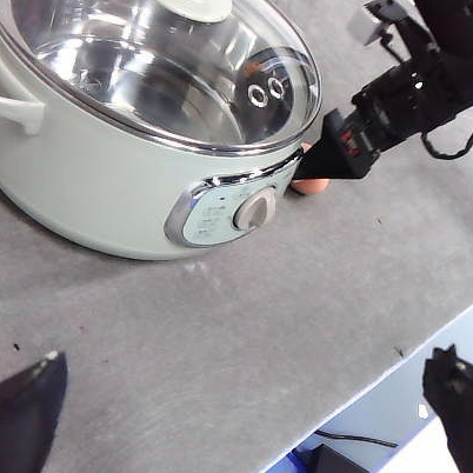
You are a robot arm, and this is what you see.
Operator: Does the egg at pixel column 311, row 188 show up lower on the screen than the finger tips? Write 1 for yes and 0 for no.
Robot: 0
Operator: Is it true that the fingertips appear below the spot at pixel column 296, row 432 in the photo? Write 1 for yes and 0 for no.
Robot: 0
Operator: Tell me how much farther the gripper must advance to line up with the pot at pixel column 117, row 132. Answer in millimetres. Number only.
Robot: 197
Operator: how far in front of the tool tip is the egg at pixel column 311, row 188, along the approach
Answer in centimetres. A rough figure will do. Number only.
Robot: 42
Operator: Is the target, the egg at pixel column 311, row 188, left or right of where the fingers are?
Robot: right
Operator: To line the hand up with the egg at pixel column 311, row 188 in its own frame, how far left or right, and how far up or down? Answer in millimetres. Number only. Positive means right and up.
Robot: 64, -50
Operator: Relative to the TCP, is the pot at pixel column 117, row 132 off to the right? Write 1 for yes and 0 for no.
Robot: 0
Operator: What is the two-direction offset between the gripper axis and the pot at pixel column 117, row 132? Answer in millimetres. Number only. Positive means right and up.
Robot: -75, 33
